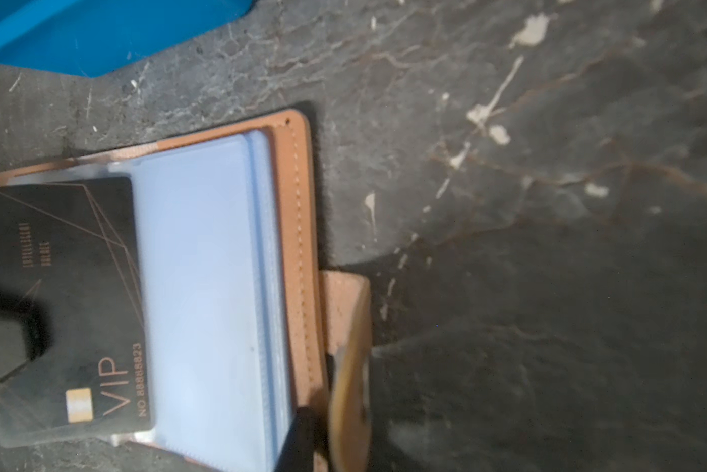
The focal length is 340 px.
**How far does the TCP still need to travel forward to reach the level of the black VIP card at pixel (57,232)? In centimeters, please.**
About 4.6 cm.

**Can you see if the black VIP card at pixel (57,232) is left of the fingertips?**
yes

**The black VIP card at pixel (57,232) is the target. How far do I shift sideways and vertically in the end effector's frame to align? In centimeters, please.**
Left by 9.2 cm and up by 3.3 cm.

